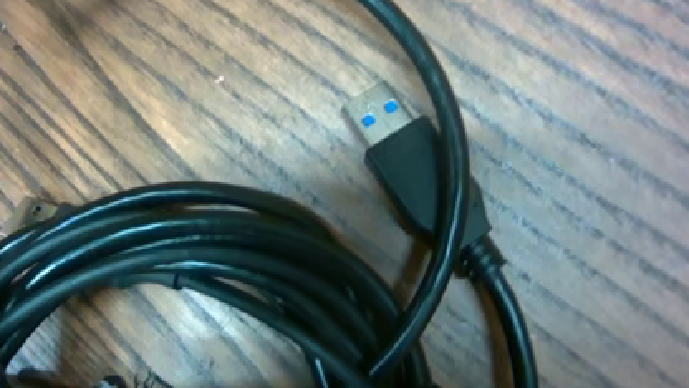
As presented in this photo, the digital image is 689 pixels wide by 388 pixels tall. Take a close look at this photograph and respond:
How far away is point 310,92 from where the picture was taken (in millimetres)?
129

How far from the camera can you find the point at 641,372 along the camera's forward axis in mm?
122

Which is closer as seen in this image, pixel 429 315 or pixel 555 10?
pixel 429 315

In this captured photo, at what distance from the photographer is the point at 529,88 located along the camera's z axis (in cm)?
12.7

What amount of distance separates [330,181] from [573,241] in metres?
0.055

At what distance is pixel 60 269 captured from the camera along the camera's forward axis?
108 millimetres

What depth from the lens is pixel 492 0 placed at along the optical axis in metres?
0.129

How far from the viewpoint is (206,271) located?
0.360 feet

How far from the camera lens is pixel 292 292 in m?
0.109

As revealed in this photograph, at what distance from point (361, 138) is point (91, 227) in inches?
2.50

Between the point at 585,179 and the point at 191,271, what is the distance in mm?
88

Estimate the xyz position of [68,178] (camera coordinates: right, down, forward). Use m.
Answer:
(-0.071, -0.004, 0.131)

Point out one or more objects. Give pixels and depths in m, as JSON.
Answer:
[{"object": "blue-tongued USB plug", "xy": [399, 145], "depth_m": 0.122}]

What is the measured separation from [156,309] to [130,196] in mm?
30

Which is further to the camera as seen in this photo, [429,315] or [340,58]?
[340,58]

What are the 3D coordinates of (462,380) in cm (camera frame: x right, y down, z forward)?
(2.6, 4.2, 12.3)

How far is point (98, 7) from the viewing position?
0.438ft
